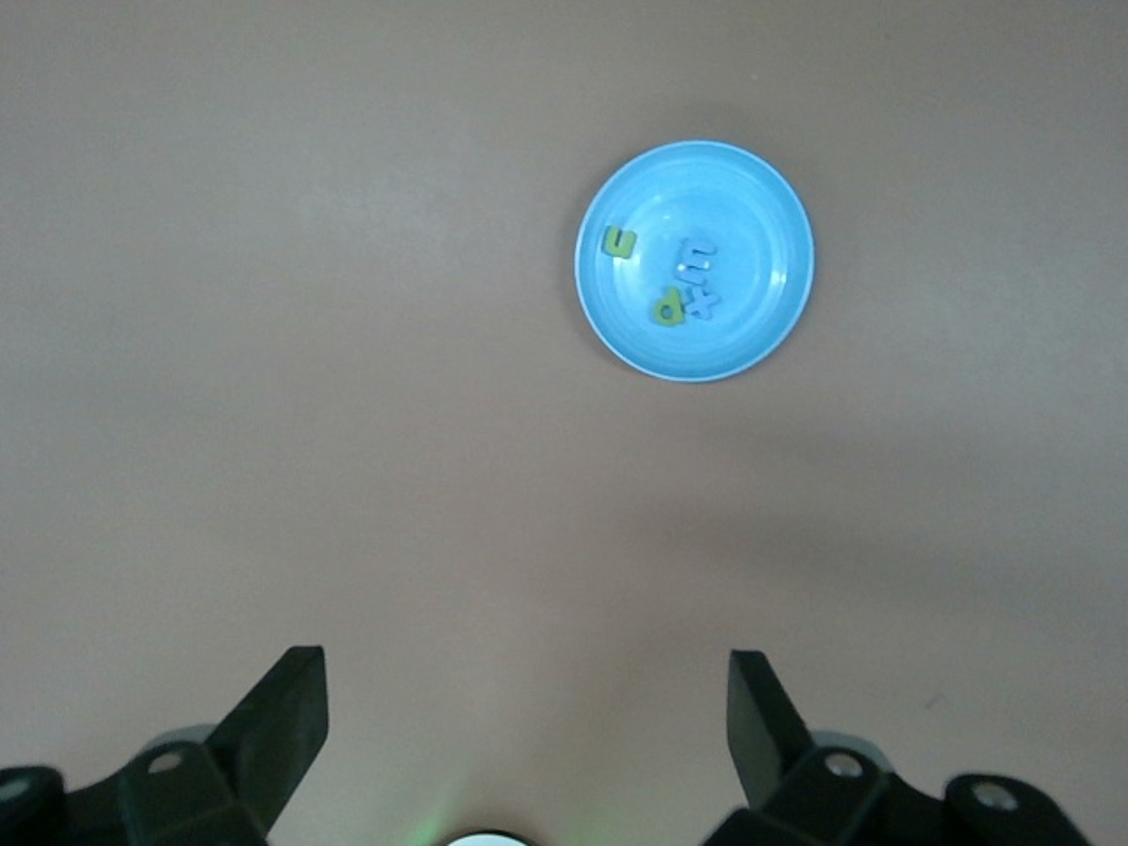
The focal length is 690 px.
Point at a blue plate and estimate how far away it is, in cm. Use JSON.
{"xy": [695, 247], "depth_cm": 59.2}
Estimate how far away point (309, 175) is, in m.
0.61
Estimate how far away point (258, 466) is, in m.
0.66
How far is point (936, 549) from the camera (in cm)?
63.2
